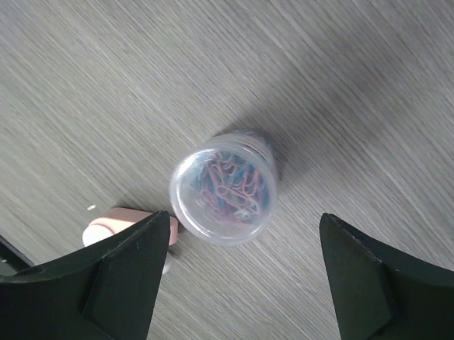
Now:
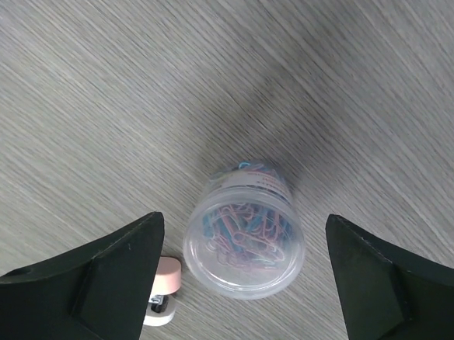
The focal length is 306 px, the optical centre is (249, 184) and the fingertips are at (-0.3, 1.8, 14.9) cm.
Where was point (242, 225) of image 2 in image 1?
[225, 180]
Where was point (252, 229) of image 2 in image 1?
[234, 184]
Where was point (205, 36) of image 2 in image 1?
[209, 15]
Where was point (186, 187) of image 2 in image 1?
[187, 151]
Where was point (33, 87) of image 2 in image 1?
[70, 55]
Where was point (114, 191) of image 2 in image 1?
[127, 150]
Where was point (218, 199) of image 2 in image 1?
[206, 152]
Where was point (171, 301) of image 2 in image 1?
[168, 258]
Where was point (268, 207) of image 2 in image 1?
[249, 164]
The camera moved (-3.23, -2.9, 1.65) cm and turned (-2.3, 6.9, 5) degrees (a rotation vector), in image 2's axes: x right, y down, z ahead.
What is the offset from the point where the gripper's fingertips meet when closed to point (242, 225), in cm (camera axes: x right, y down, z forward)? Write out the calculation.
Match in image 1: (225, 180)
Lens distortion: small
Corrected for the turn = (225, 180) rotated by (2.3, -6.9, -5) degrees = (187, 171)
Parallax in x = 187 - 242 = -55 px
Pixels from centre = 187 - 249 = -62 px
Depth = (focal length * move right - pixels from centre * move ahead) / parallax = (306 * (-3.23) - (-62) * 1.65) / (-55) = (-988.38 - (-102.3)) / (-55) = -886.08 / (-55) = 16.1 cm
Right of the camera = (x - centre x) * depth / focal length = (242 - 249) * 16.1 / 306 = -0.4 cm
Down from the camera = (y - centre y) * depth / focal length = (225 - 184) * 16.1 / 306 = 2.2 cm
Offset = (right, down, depth) - fingertips = (-0.4, 2.2, 16.1) - (-0.3, 1.8, 14.9) = (-0.1, 0.4, 1.2) cm
Is that point where the fingertips would close? maybe
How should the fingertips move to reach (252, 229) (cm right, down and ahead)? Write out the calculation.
Match in image 1: (234, 184)
Lens distortion: small
Corrected for the turn = (234, 184) rotated by (2.3, -6.9, -5) degrees = (196, 175)
Parallax in x = 196 - 252 = -56 px
Pixels from centre = 196 - 249 = -53 px
Depth = (focal length * move right - pixels from centre * move ahead) / parallax = (306 * (-3.23) - (-53) * 1.65) / (-56) = (-988.38 - (-87.45)) / (-56) = -900.93 / (-56) = 16.1 cm
Right of the camera = (x - centre x) * depth / focal length = (252 - 249) * 16.1 / 306 = 0.2 cm
Down from the camera = (y - centre y) * depth / focal length = (229 - 184) * 16.1 / 306 = 2.4 cm
Offset = (right, down, depth) - fingertips = (0.2, 2.4, 16.1) - (-0.3, 1.8, 14.9) = (0.5, 0.6, 1.2) cm
Is that point where the fingertips would close? maybe
